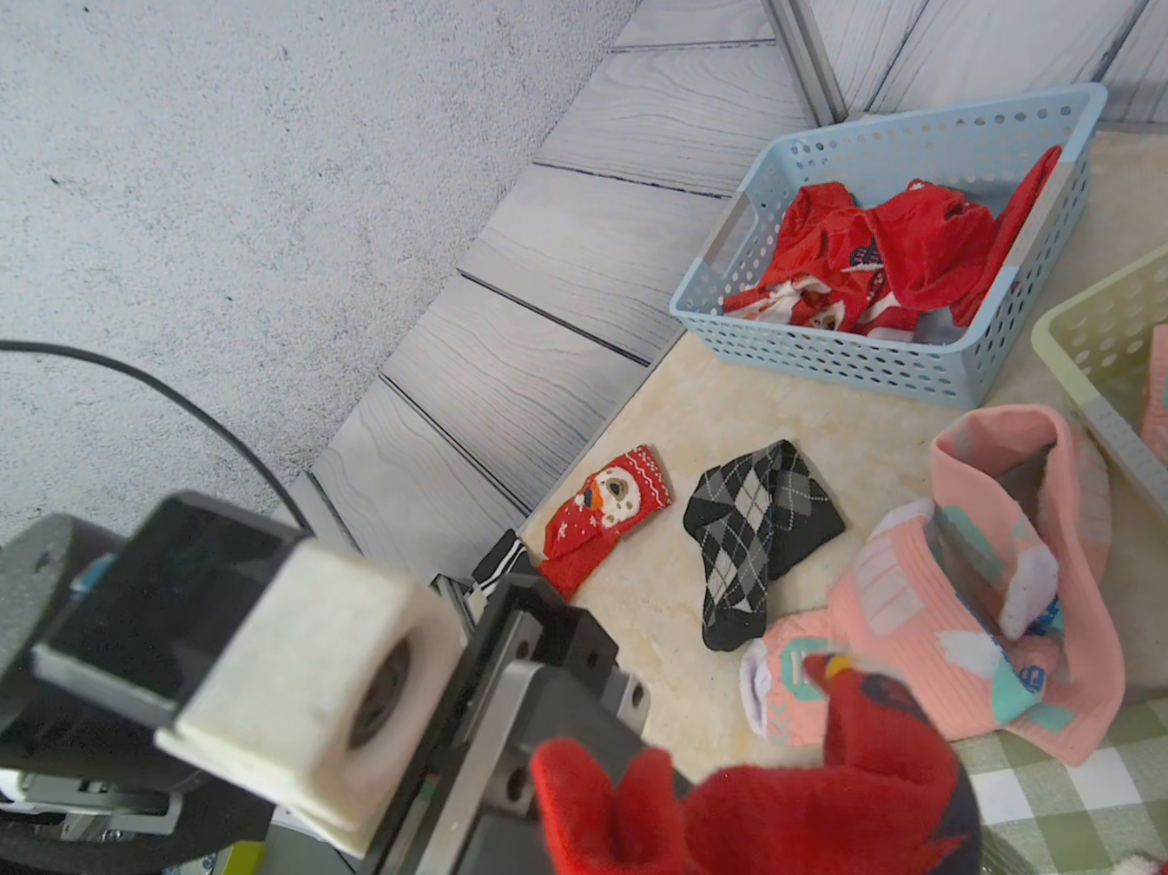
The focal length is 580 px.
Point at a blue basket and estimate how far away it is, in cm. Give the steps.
Location: (973, 148)
Edges: (739, 188), (1060, 251)
Apparent span = √((1060 - 739)² + (251 - 188)²) = 327 px
True span ≈ 28.6 cm
Depth = focal length · true span / apparent span = 580 · 28.6 / 327 = 50.7 cm
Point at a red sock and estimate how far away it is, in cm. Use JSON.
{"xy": [625, 492], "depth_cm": 58.8}
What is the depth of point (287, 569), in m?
0.087
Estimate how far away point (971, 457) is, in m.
0.359
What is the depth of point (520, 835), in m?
0.127
